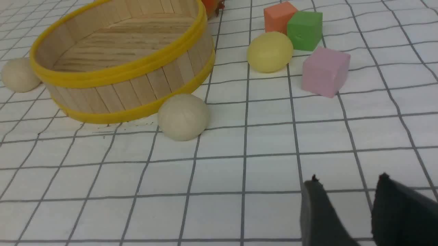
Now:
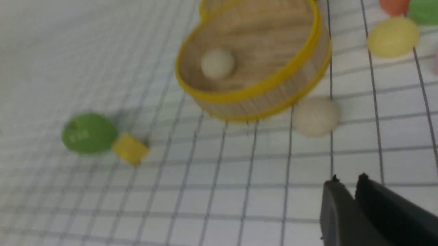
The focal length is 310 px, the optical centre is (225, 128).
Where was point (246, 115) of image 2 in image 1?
[105, 112]
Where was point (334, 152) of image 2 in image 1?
[198, 157]
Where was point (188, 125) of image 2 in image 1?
[35, 124]
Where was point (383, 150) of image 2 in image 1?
[248, 156]
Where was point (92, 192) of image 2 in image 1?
out of view
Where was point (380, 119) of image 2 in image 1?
[250, 126]
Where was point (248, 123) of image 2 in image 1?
[109, 125]
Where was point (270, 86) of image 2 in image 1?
[135, 75]
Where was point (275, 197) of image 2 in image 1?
[118, 209]
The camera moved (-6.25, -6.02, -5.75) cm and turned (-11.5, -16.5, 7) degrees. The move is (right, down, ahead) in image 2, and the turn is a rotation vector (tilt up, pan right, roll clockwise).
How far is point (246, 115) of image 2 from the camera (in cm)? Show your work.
Same point in image 1: (105, 112)
Lens distortion: small
Without the rotation = (105, 112) rotated by (11.5, 16.5, -7) degrees = (193, 60)
Disparity in y = 60 - 115 = -55 px
Pixels from centre = 60 - 128 = -68 px
Depth = (focal length * move down - pixels from centre * move ahead) / disparity = (310 * (-6.02) - (-68) * (-5.75)) / (-55) = (-1866.2 - 391) / (-55) = -2257.2 / (-55) = 41.0 cm
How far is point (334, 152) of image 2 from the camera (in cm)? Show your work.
Same point in image 1: (198, 157)
Lens distortion: small
Without the rotation = (198, 157) rotated by (11.5, 16.5, -7) degrees = (288, 92)
Disparity in y = 92 - 152 = -60 px
Pixels from centre = 92 - 128 = -36 px
Depth = (focal length * move down - pixels from centre * move ahead) / disparity = (310 * (-6.02) - (-36) * (-5.75)) / (-60) = (-1866.2 - 207) / (-60) = -2073.2 / (-60) = 34.6 cm
